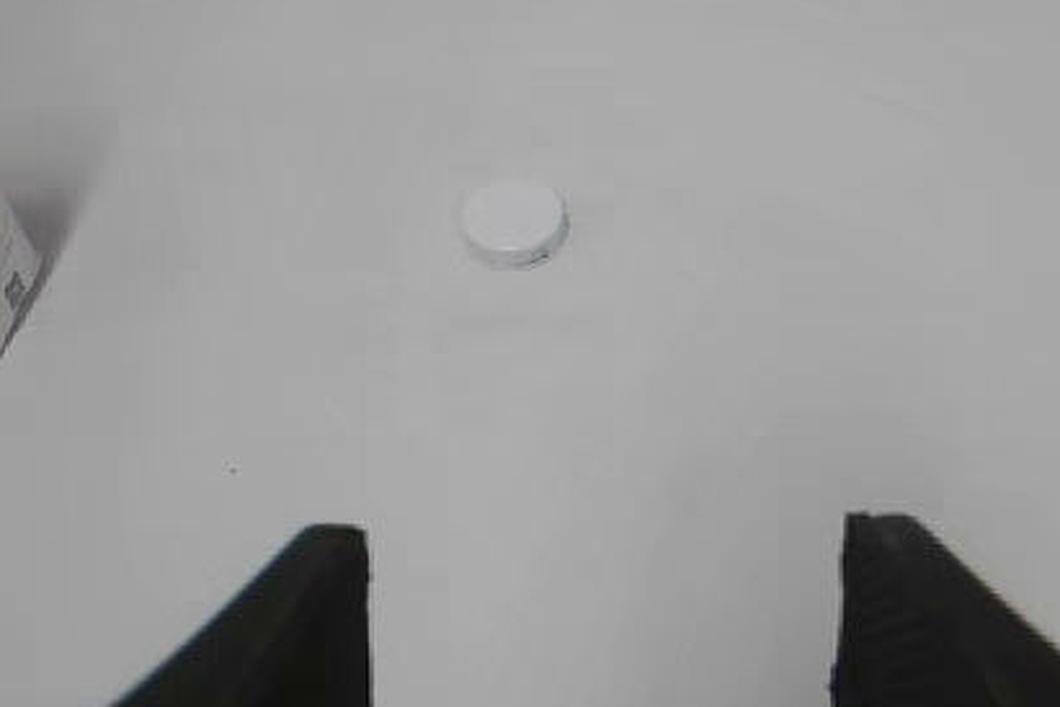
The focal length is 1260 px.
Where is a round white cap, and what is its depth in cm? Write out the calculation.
Pixel: (514, 220)
Endpoints: (462, 224), (568, 224)
Span in the image = 568 - 462 = 106 px
True span ≈ 4.0 cm
Depth = focal length * true span / span in the image = 1260 * 4.0 / 106 = 47.5 cm
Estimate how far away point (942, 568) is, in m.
0.105
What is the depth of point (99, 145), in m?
0.519
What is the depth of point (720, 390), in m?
0.436
